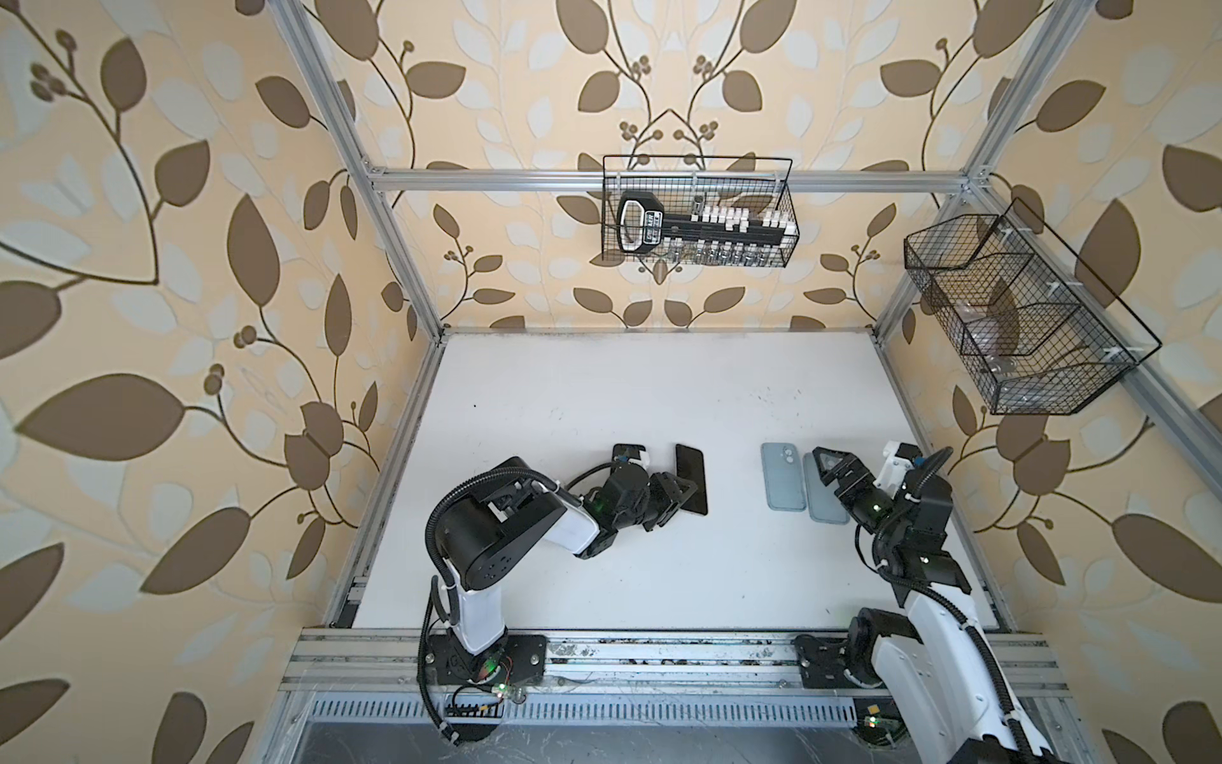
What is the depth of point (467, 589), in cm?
49.7
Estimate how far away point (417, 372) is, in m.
1.206
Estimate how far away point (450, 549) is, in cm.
49.8
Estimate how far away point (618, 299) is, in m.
1.183
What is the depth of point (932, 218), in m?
1.006
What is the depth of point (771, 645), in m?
0.774
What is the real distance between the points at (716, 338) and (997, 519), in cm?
68.4
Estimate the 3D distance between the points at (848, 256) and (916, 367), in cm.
34.3
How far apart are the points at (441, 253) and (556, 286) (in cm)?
27.3
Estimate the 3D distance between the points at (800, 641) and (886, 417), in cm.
54.1
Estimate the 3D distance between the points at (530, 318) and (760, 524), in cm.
75.3
